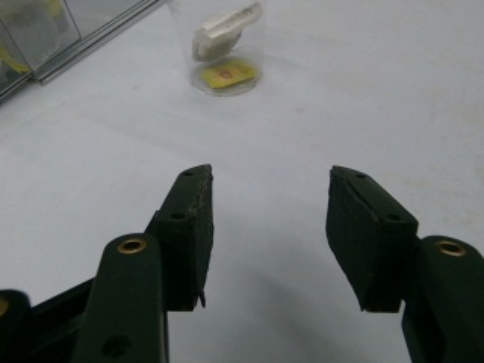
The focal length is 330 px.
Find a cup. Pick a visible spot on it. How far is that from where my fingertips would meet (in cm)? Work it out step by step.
Where the fingertips would meet: at (270, 200), depth ≈ 11.2 cm
Cup: at (220, 24), depth ≈ 17.4 cm
Ahead = object depth - fingertip depth = 17.4 - 11.2 = 6.2 cm
Right of the fingertips ≈ -2.2 cm
Down from the fingertips ≈ -8.9 cm
Total distance = sqrt(ahead^2 + right^2 + down^2) = sqrt(6.2^2 + (-2.2)^2 + (-8.9)^2) = 11.1 cm
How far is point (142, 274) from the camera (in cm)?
6.1
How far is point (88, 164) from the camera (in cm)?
17.7
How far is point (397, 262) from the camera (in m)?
0.074
